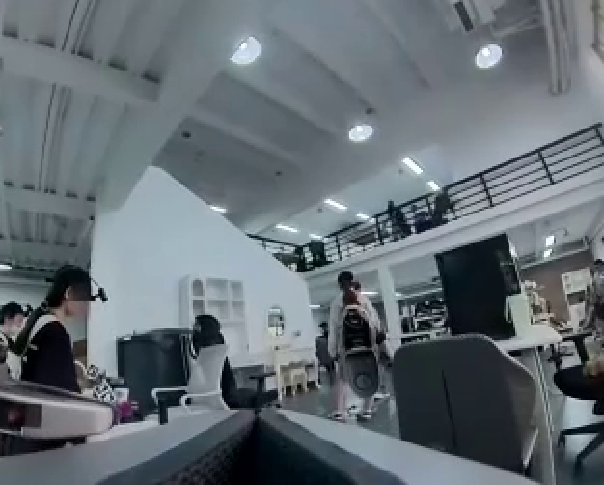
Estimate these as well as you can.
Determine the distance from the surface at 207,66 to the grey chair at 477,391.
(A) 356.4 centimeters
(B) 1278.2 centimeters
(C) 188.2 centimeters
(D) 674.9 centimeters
(C) 188.2 centimeters
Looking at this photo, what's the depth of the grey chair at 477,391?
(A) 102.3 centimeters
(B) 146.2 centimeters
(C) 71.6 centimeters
(C) 71.6 centimeters
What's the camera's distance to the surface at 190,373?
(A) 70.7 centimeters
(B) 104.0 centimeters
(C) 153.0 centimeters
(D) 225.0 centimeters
(D) 225.0 centimeters
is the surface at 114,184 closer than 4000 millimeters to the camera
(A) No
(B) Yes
(B) Yes
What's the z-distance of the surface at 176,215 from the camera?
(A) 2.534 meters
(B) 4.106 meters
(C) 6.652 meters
(B) 4.106 meters
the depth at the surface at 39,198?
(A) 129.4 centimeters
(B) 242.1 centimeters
(B) 242.1 centimeters
